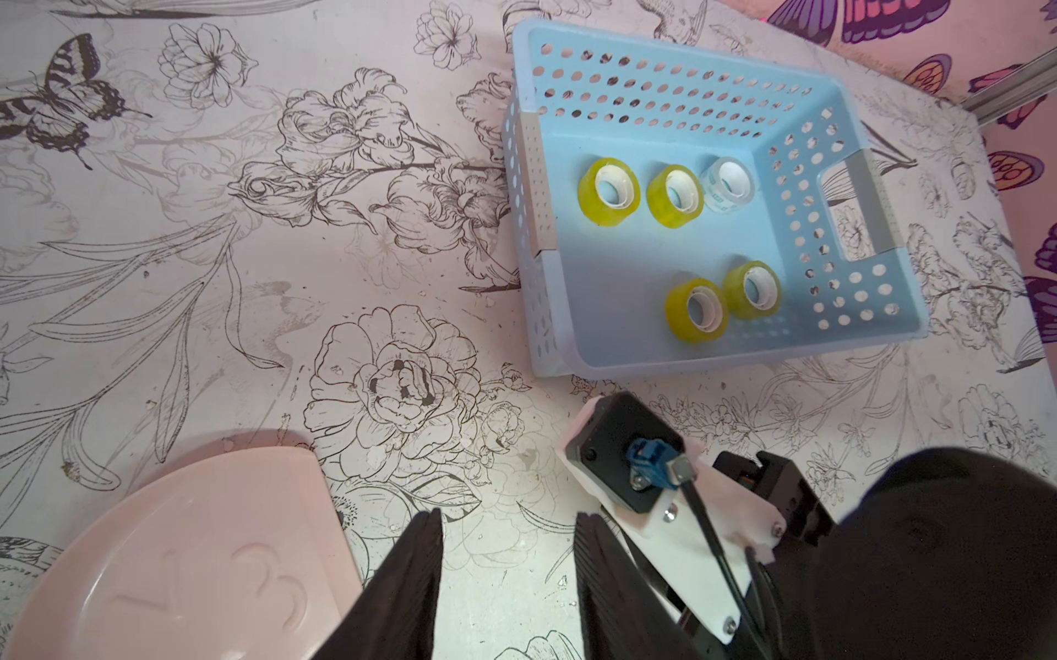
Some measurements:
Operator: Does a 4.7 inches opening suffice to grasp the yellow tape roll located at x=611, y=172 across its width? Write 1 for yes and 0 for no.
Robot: 1
